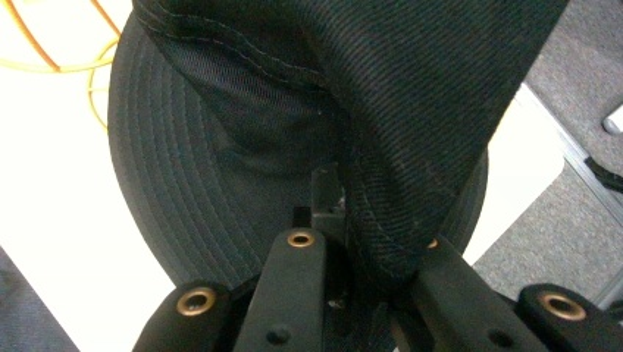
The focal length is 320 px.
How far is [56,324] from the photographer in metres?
0.369

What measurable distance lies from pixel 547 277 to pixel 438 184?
1328 millimetres

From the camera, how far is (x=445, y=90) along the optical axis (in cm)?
5.6

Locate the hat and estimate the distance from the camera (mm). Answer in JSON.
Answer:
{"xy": [410, 94], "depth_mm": 57}

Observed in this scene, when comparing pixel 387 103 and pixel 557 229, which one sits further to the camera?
pixel 557 229

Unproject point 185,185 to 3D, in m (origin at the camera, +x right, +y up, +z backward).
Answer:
(-0.064, -0.005, -0.163)

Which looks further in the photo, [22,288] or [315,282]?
[22,288]

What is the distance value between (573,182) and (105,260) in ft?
4.690

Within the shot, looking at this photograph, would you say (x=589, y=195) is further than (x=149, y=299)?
Yes

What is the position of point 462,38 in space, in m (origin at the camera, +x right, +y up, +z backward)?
(0.026, 0.023, -0.054)

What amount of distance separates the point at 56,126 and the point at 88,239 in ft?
0.449

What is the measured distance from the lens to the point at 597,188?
1157mm

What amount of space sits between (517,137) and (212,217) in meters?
0.437

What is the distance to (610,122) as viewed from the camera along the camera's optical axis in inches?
45.82

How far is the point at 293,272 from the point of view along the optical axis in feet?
0.217

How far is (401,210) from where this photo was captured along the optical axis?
6.3cm

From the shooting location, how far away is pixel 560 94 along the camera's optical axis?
1.198 metres

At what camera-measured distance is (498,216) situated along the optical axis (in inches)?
16.09
